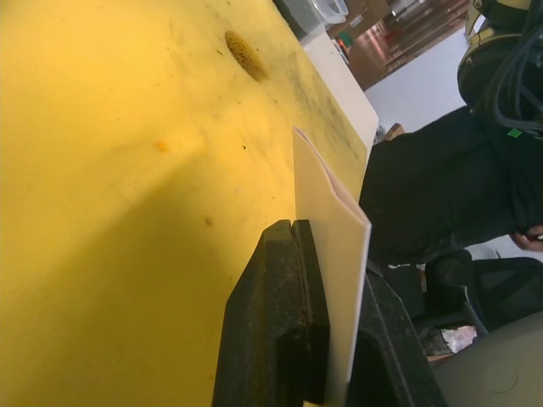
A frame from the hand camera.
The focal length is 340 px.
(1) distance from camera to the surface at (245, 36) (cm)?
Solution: 25.7cm
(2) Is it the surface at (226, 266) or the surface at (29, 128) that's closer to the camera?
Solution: the surface at (29, 128)
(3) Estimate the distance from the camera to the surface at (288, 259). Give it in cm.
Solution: 6.9cm
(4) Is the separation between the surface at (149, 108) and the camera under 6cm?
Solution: no
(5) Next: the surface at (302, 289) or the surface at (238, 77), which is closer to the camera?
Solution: the surface at (302, 289)
